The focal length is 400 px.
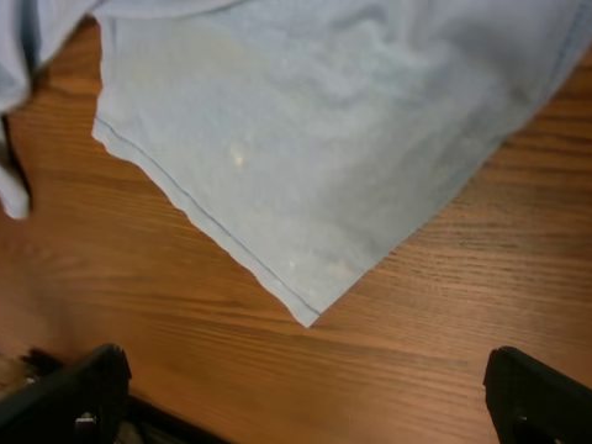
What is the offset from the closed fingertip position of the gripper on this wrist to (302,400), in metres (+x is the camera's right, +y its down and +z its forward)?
(0.003, 0.108, 0.225)

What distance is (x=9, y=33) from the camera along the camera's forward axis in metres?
0.26

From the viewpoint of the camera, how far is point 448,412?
24.9 cm

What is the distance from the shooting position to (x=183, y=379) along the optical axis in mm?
402

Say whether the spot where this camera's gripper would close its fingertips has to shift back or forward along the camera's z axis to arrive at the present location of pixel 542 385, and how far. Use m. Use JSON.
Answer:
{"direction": "back", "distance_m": 0.023}

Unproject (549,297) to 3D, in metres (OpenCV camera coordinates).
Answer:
(0.119, 0.036, 0.183)

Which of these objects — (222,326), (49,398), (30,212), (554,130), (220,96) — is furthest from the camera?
(30,212)

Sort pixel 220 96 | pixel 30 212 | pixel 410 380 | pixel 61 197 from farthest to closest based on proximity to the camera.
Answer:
pixel 30 212, pixel 61 197, pixel 410 380, pixel 220 96

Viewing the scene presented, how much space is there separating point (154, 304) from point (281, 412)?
14.6 centimetres

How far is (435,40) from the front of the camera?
15.7cm

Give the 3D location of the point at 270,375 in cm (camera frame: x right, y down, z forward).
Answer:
(-2.0, 12.4, 32.4)

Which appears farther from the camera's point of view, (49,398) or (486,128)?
(486,128)

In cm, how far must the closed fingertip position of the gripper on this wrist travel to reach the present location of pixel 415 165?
12.1

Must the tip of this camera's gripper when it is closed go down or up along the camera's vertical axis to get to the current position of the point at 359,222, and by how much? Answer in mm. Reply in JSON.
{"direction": "up", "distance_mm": 34}

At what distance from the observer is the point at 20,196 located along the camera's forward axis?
367mm

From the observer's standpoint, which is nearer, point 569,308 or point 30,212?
point 569,308

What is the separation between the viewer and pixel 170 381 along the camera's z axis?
417mm

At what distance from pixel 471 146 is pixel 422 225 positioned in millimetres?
47

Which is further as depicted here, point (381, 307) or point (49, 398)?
point (381, 307)

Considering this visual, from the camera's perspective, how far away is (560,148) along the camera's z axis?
15.3cm

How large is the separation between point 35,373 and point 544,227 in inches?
25.07

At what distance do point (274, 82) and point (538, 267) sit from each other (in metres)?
0.15

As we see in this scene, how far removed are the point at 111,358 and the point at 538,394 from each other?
0.09 metres

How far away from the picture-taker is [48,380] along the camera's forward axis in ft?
0.24

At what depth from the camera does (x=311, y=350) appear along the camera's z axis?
0.28 meters

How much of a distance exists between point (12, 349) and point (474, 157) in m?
0.73

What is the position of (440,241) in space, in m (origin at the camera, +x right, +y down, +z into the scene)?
(0.072, 0.009, 0.197)
